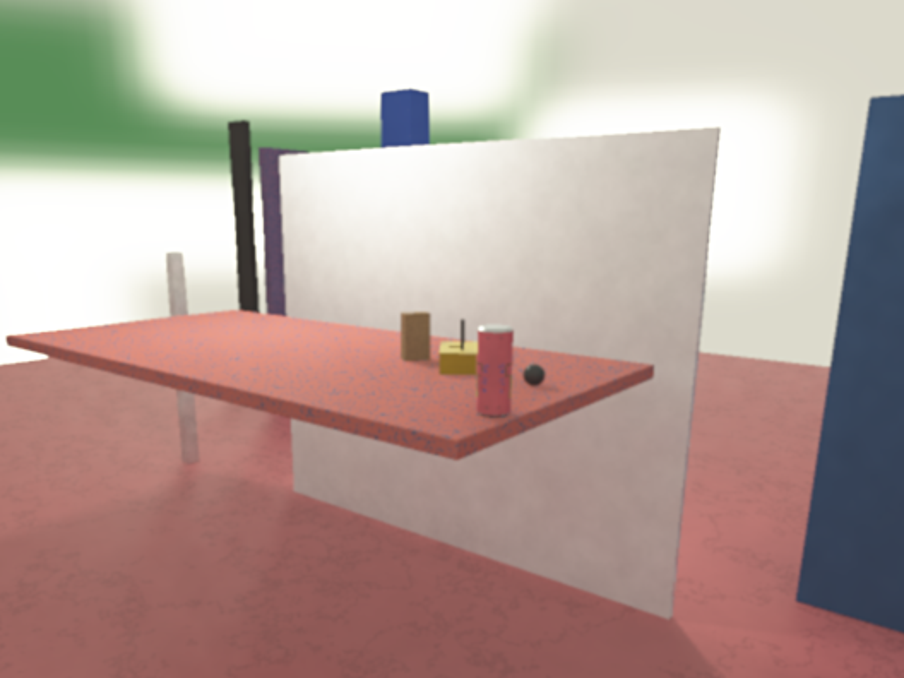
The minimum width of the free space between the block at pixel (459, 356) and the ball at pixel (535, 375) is 9 centimetres.
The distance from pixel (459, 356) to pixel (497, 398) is 32 centimetres.
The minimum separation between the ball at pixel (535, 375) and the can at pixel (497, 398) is 17 centimetres.
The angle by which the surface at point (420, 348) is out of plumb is 0 degrees.
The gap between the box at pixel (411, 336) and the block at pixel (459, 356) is 2 centimetres.
